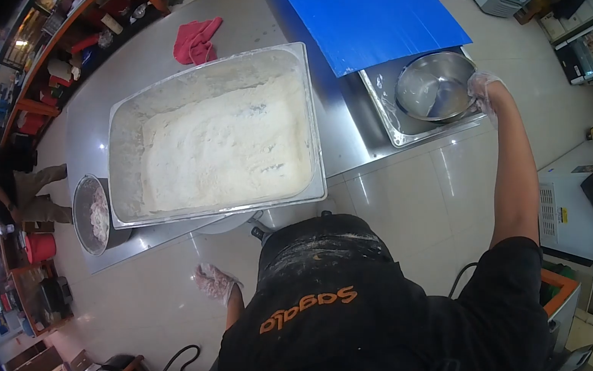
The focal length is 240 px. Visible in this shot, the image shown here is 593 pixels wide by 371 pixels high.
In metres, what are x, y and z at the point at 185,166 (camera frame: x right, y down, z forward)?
(-0.290, -0.052, 0.562)

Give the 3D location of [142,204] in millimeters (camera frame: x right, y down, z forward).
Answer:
(-450, 48, 573)

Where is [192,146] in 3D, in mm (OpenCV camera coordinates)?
(-272, -103, 562)

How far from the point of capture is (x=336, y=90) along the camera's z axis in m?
0.552

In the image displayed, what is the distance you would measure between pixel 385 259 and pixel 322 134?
12.73 inches

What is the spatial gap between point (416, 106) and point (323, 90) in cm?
23.3

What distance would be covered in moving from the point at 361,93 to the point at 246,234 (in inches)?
44.99

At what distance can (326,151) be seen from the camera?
558mm

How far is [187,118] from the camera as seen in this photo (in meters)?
0.578

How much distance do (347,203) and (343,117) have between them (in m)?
0.911

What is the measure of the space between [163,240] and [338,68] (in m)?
0.648

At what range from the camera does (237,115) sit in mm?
573

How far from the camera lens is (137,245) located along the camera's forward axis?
0.596 metres

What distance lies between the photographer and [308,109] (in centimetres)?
41.4

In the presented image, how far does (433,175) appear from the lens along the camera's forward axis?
1382 millimetres

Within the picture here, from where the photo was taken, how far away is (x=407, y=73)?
49.4 centimetres

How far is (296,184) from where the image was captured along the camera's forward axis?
1.781ft
